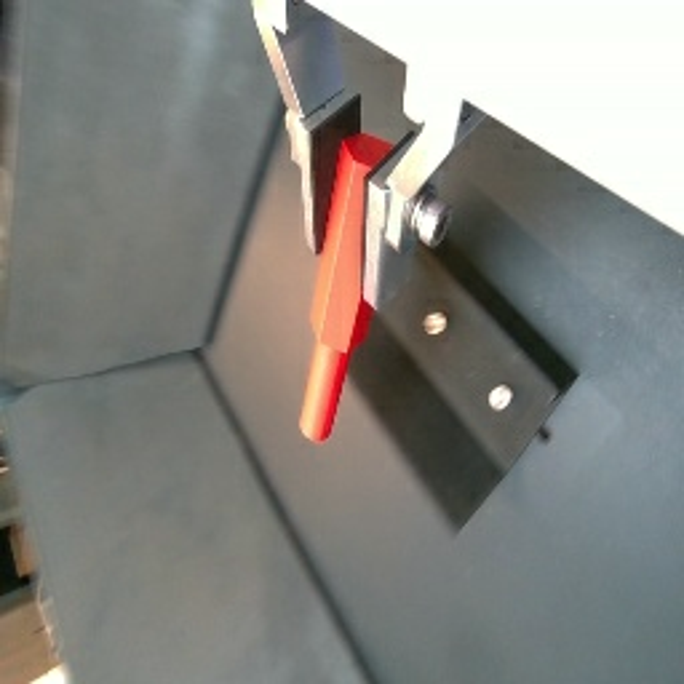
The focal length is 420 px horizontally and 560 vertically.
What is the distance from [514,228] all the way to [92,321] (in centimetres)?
40.4

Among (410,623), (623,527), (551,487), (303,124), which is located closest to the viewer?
(303,124)

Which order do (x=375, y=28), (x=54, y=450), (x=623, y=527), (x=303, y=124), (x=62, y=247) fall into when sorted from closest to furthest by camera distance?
(x=375, y=28) < (x=303, y=124) < (x=623, y=527) < (x=62, y=247) < (x=54, y=450)

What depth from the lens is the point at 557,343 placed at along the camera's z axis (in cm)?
22.4

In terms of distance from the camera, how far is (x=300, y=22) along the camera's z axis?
0.368ft

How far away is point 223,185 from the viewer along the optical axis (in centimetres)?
36.8

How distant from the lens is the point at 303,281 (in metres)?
0.34

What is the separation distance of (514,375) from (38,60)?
396 mm

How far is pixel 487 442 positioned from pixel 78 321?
0.41m

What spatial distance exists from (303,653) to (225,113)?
33.5cm

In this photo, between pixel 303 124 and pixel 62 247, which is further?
pixel 62 247

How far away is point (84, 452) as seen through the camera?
0.42m

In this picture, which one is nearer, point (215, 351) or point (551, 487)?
point (551, 487)

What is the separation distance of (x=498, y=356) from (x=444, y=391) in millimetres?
38

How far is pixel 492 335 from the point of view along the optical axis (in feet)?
0.65

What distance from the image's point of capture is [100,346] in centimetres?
44.1

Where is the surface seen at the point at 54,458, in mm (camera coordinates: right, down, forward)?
(-286, 89, 422)

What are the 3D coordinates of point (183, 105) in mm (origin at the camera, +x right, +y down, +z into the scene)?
(-125, -146, 342)

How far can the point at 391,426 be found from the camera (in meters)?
0.25

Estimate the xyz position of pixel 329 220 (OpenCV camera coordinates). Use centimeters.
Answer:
(-0.2, -3.2, 14.7)

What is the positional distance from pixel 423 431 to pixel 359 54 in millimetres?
201

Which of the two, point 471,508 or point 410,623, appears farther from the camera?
point 410,623

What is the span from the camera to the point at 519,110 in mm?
68
